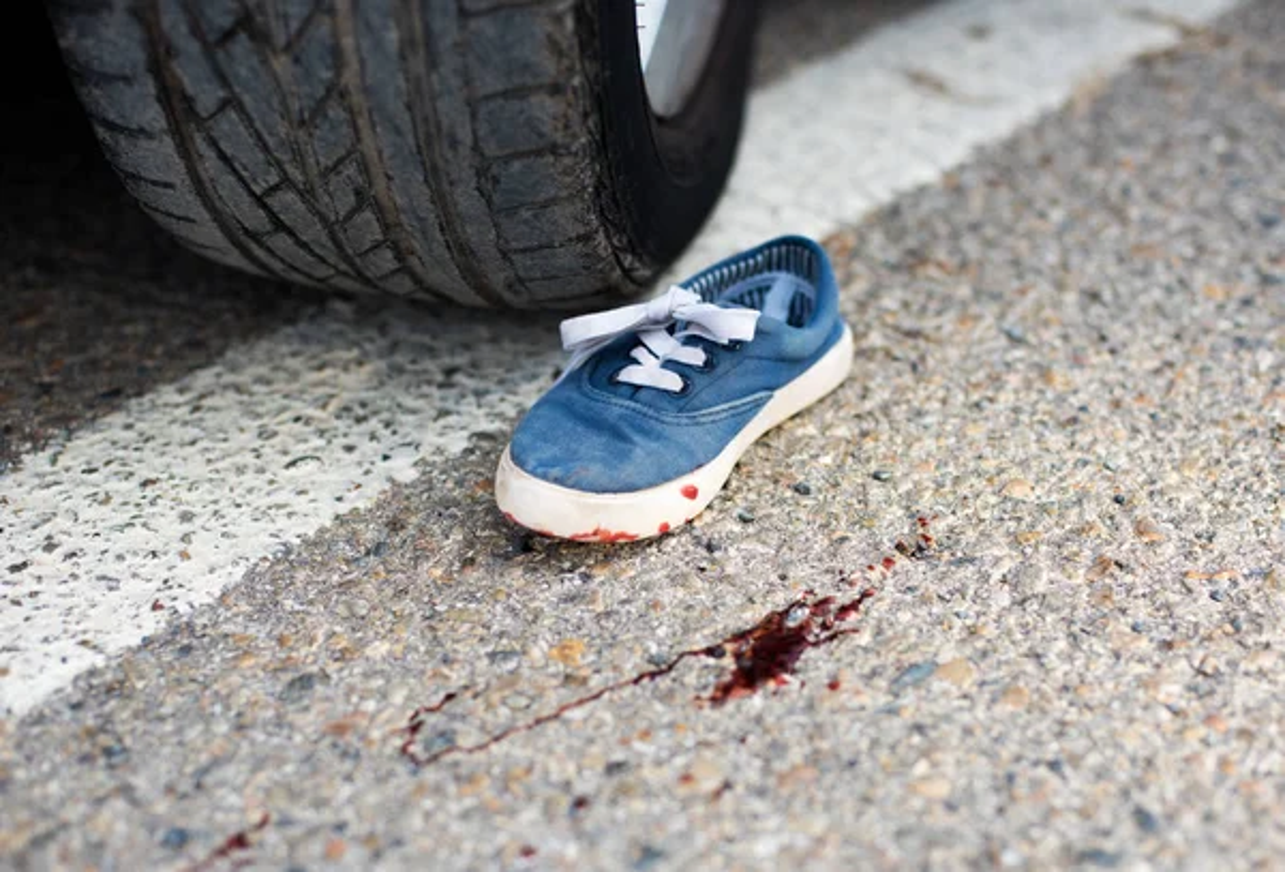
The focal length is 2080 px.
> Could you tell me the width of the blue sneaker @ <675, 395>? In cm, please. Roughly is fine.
That'd be about 8 centimetres.
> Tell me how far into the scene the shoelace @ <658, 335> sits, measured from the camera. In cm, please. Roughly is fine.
About 82 centimetres.
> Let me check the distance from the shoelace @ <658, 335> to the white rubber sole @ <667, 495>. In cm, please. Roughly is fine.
Around 7 centimetres.
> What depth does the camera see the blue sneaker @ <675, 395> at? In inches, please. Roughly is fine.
It's 32 inches away.
